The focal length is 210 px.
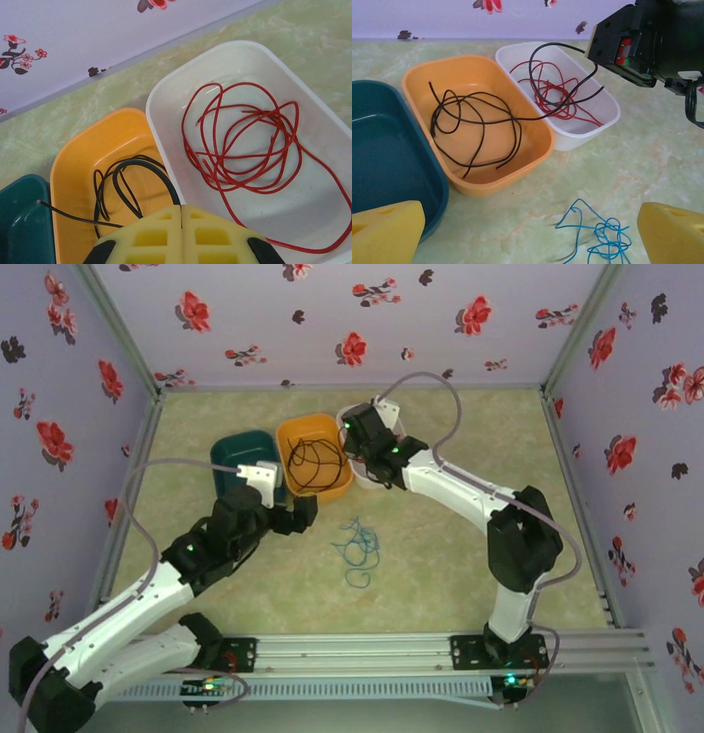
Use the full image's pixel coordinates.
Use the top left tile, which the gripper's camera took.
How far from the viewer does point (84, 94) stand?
0.44m

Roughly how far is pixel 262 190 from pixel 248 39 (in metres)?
0.24

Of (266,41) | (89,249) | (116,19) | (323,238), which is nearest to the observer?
(323,238)

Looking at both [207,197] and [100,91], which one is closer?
[207,197]

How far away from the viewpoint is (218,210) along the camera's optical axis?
25.0 cm

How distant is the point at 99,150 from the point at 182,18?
0.907ft

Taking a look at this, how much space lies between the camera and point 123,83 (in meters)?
0.41

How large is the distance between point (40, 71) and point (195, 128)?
0.37 metres

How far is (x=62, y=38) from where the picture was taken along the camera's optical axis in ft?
1.29

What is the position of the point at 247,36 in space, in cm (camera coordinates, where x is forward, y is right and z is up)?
(34.1, 11.2, 15.3)

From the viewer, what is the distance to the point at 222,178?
0.26m

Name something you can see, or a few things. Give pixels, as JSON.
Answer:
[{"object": "thin black cable", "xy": [140, 162]}]

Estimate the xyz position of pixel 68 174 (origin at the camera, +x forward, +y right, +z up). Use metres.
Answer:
(0.305, -0.157, -0.061)

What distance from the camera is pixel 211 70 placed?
0.29 meters

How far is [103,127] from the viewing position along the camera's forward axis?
0.30 meters

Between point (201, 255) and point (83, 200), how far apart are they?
0.982 ft

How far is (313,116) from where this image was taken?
215 millimetres

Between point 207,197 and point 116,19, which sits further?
point 116,19
